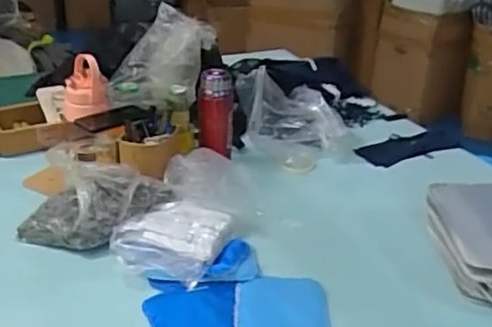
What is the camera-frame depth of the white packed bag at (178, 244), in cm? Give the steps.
Opposite edges: (117, 226), (216, 257)
True span parallel to the image plane: about 19.4 cm
Span in the image = sqrt((216 - 117)^2 + (257 - 226)^2) = 104 px
Focal length: about 590 px
Distance = focal length * true span / span in the image = 590 * 19.4 / 104 = 110.1 cm
